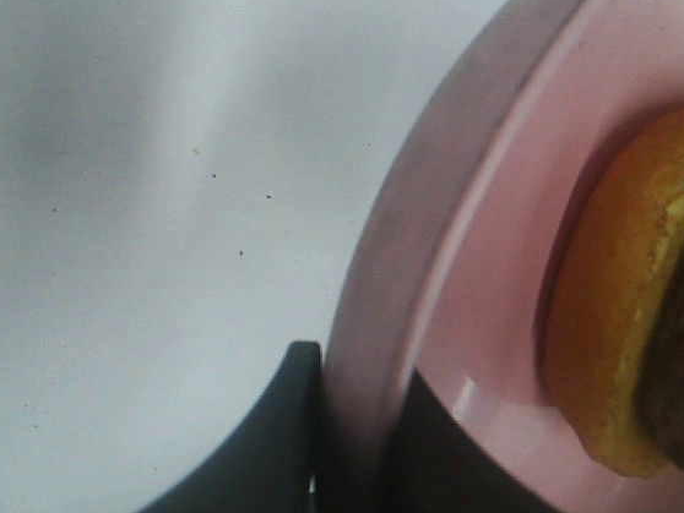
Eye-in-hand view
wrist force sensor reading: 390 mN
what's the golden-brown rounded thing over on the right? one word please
burger
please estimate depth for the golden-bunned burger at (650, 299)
136 millimetres.
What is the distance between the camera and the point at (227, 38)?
248 millimetres.
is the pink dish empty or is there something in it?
there's something in it.
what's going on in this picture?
a dark gripper is at the rim of a pink dish holding what looks like a burger, on a pale, speckled surface.
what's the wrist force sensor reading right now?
it's reading 390 mN.
